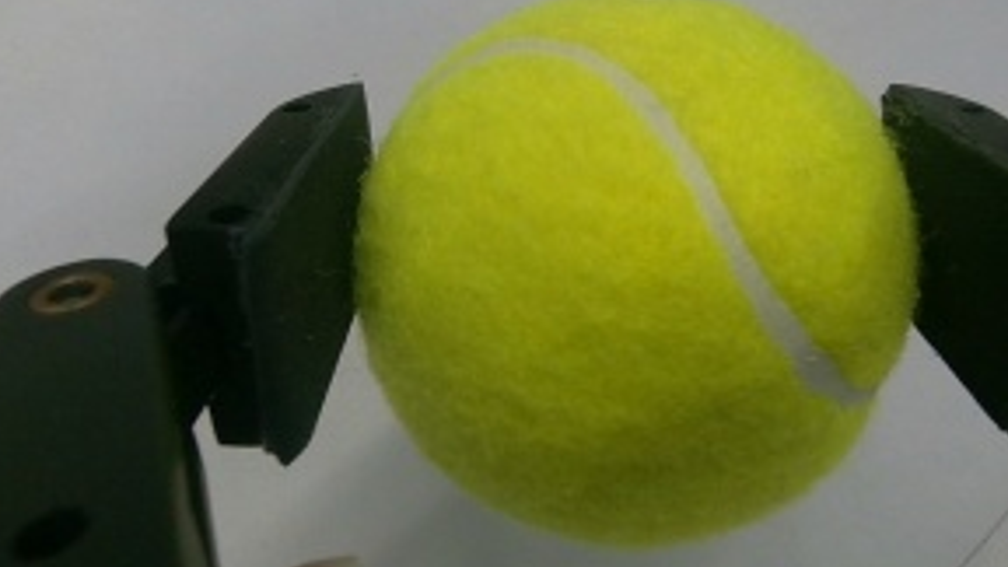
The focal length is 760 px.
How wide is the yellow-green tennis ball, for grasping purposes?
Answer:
6.6 centimeters
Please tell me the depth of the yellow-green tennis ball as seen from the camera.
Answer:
7.7 centimeters
